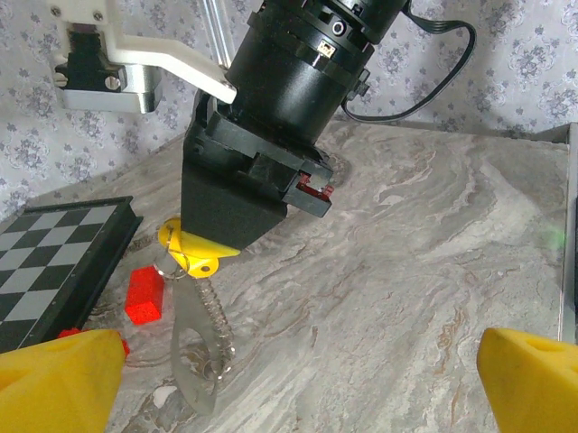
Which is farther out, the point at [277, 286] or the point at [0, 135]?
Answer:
the point at [0, 135]
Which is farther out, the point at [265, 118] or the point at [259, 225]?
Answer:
the point at [259, 225]
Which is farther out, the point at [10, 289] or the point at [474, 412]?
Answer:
the point at [10, 289]
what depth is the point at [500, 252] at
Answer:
about 39.2cm
